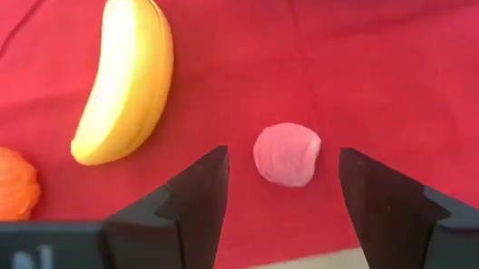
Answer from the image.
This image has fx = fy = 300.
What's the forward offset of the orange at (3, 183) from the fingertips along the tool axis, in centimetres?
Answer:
Approx. 2.1 centimetres.
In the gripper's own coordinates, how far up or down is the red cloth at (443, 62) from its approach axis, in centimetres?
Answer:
The TCP, moving up or down in gripper coordinates to center on the red cloth at (443, 62), needs to go 2.8 centimetres up.
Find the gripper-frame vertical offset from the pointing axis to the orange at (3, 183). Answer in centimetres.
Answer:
The gripper's vertical error to the orange at (3, 183), expressed in its own frame, is 2.2 centimetres down.
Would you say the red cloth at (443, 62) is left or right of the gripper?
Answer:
Right for the red cloth at (443, 62).
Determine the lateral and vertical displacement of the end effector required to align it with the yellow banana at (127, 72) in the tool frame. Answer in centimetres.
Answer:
It's 7.1 centimetres left and 2.7 centimetres up in the gripper's frame.
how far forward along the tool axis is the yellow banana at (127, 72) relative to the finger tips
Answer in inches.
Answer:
It's 1.4 inches.
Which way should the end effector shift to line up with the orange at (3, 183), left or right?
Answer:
From what I can see, left.
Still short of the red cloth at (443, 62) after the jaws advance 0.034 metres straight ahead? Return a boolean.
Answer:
true
